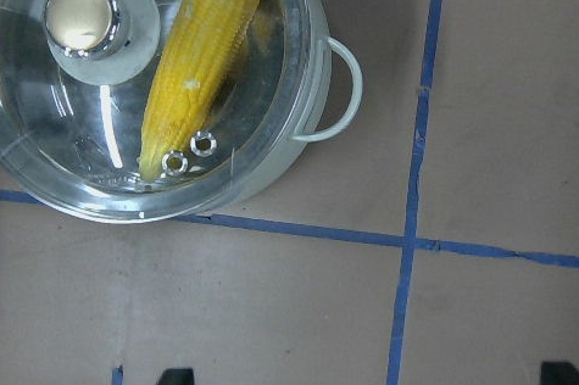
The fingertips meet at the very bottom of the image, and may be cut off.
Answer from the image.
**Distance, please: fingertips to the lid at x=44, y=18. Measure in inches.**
10 in

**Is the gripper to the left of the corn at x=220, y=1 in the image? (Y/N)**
N

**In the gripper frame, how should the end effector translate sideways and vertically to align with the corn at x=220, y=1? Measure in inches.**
3 in left and 6 in up

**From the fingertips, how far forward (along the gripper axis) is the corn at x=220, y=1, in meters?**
0.25 m

